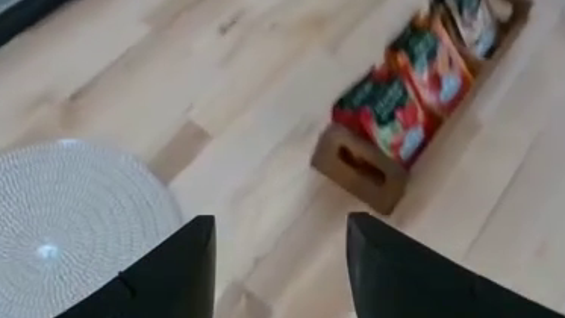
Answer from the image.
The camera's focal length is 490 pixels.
- Distance of the disc from the gripper fingertips?
A: 31.5 cm B: 17.6 cm
- A
